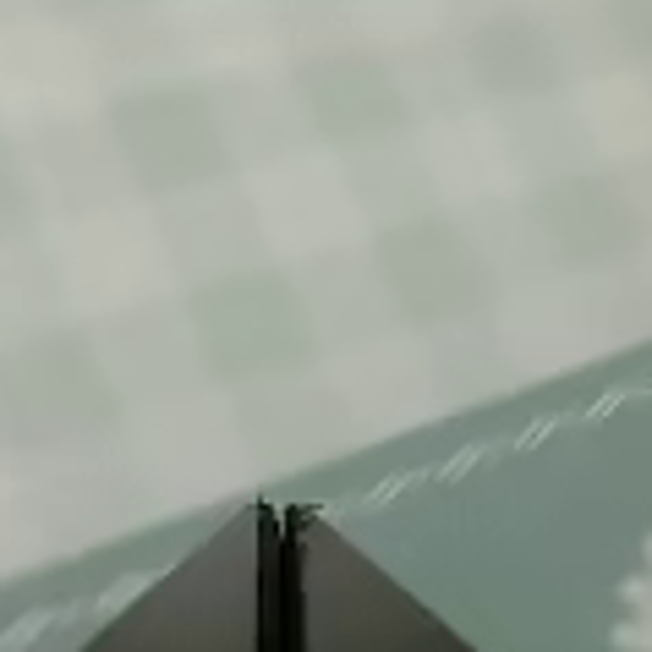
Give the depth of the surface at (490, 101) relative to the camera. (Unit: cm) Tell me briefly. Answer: Its depth is about 41.2 cm.
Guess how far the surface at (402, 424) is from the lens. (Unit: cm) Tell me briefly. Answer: It's roughly 38.5 cm from the lens.
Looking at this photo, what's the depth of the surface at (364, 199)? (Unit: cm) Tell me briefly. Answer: Estimated at 39.2 cm.
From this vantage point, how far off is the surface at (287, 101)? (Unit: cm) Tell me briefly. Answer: About 39.0 cm from the camera.
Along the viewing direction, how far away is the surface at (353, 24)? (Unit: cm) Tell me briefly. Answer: Roughly 40.1 cm.
